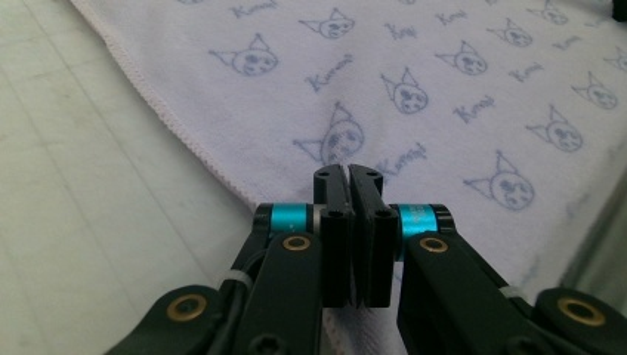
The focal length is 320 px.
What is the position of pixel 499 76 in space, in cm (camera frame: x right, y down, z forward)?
(10.5, -5.7, 18.1)

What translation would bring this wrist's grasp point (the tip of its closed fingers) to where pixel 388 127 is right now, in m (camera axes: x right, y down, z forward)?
(0.022, -0.028, 0.021)

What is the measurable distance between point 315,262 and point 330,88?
10.2cm

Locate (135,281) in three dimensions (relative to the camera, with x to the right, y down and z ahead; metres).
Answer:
(-0.052, 0.030, 0.093)

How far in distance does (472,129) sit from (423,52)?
0.057 meters

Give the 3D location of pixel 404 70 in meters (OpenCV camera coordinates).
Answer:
(0.047, -0.056, 0.167)

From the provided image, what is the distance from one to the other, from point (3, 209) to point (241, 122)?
0.080m

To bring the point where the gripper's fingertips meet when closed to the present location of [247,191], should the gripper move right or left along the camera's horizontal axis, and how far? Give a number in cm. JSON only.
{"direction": "left", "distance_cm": 3.2}

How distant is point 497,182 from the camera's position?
0.420 feet

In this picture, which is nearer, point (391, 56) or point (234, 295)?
point (234, 295)

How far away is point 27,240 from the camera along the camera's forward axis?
0.094m

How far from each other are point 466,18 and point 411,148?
13.8 cm

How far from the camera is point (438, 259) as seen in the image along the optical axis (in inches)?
2.59

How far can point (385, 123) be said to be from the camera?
0.135 m

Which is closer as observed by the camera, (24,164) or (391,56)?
(24,164)

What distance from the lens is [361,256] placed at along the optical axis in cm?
8.1

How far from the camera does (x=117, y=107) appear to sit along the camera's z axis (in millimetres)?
125

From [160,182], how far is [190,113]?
3.3 cm

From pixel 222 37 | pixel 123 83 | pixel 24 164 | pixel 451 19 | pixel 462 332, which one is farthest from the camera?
pixel 451 19

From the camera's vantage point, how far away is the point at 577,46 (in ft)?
0.718

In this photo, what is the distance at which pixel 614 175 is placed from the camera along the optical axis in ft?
0.500

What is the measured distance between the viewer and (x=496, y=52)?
0.194m

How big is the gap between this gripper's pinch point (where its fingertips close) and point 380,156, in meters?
0.023

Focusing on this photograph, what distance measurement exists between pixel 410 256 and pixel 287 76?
0.356 ft

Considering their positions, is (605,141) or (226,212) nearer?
(226,212)

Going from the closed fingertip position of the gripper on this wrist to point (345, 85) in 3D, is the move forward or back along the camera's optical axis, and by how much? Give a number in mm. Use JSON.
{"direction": "forward", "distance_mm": 35}

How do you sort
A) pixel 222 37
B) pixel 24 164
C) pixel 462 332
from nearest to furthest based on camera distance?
pixel 462 332 → pixel 24 164 → pixel 222 37
